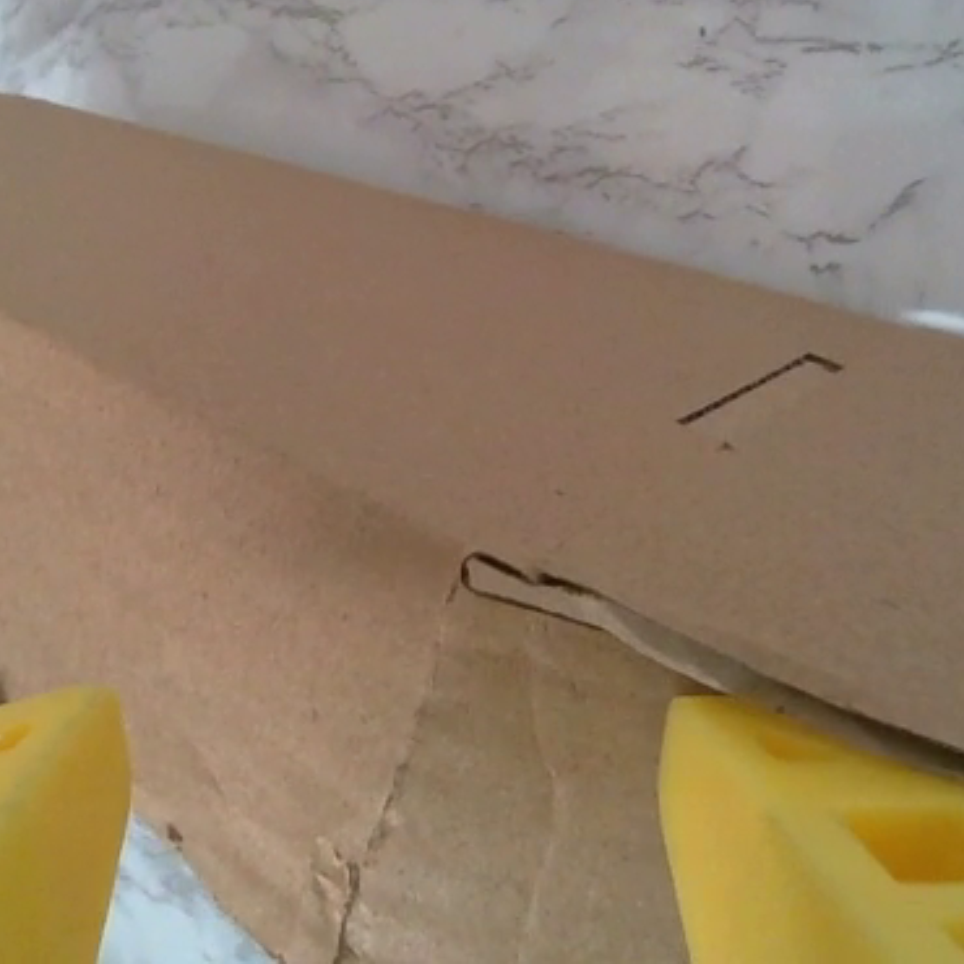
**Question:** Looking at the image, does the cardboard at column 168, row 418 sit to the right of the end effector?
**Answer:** No.

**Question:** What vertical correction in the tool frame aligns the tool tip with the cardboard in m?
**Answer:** A correction of 0.015 metres up.

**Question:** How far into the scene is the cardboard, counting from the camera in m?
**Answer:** 0.118 metres from the camera.

